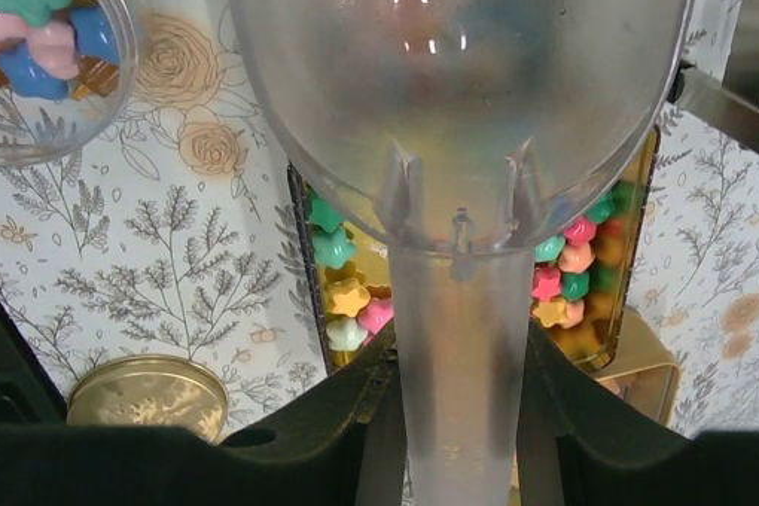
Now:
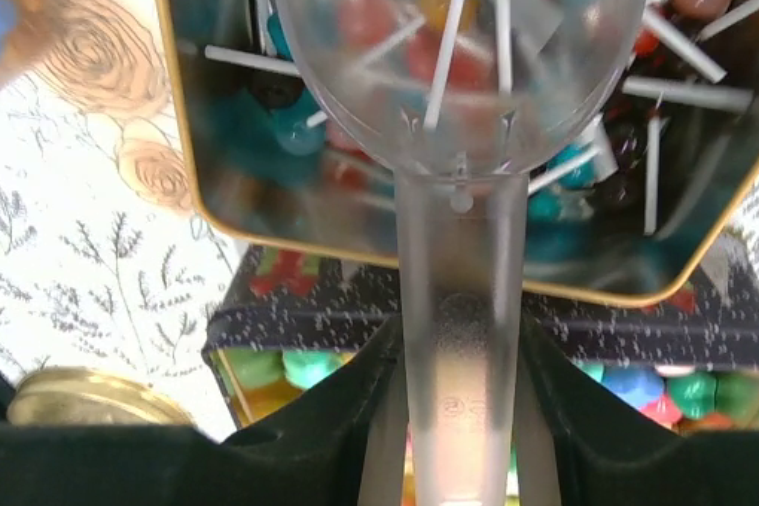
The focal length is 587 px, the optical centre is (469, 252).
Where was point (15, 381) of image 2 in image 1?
[68, 390]
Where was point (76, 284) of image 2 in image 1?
[135, 266]
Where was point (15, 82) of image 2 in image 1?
[111, 94]
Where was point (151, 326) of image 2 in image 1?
[194, 293]
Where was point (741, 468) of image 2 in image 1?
on the gripper
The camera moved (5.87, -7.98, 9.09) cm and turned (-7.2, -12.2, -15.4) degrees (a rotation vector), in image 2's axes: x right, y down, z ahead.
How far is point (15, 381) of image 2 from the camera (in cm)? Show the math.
Match in image 1: (68, 390)
Lens distortion: small
With the camera's turn undone = (68, 390) rotated by (7.2, 12.2, 15.4) degrees = (222, 222)
Disparity in x = 222 - 15 = 207 px
Pixels from centre = 222 - 469 = -247 px
Depth = (focal length * move right - pixels from centre * move ahead) / disparity = (587 * 5.87 - (-247) * 9.09) / 207 = (3445.69 - (-2245.23)) / 207 = 5690.92 / 207 = 27.5 cm
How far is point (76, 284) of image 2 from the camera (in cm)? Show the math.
Match in image 1: (135, 266)
Lens distortion: small
With the camera's turn undone = (135, 266) rotated by (7.2, 12.2, 15.4) degrees = (297, 128)
Disparity in x = 297 - 76 = 221 px
Pixels from centre = 297 - 469 = -172 px
Depth = (focal length * move right - pixels from centre * move ahead) / disparity = (587 * 5.87 - (-172) * 9.09) / 221 = (3445.69 - (-1563.48)) / 221 = 5009.17 / 221 = 22.7 cm
